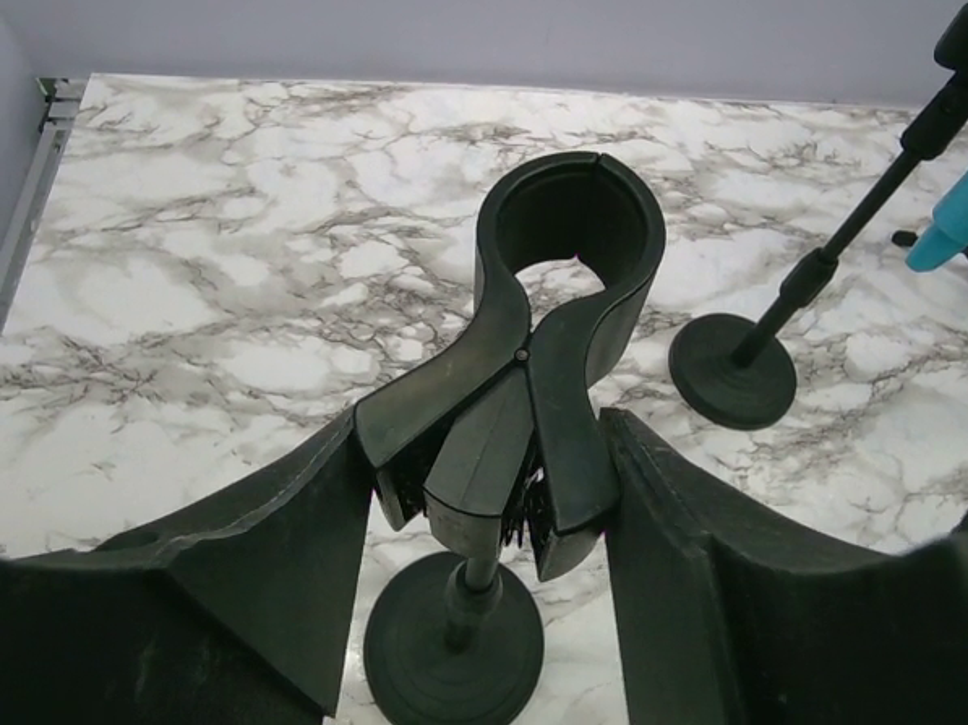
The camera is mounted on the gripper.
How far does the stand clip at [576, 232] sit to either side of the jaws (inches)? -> right: 0.9
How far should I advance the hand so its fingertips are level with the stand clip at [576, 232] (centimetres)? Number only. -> 6.1
